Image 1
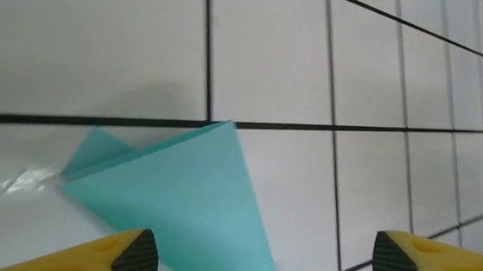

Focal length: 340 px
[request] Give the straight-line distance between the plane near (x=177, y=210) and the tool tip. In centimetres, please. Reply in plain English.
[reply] roughly 5.7cm
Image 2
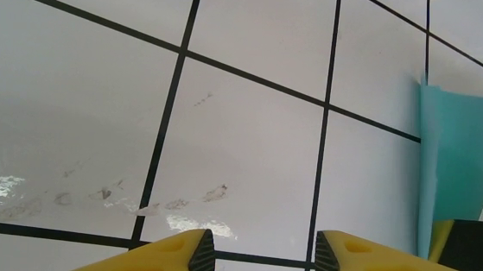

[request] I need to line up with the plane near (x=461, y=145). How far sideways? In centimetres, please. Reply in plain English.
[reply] 16.3cm to the right, approximately.
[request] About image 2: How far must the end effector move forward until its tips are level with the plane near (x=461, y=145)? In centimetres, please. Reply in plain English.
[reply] 17.3cm.
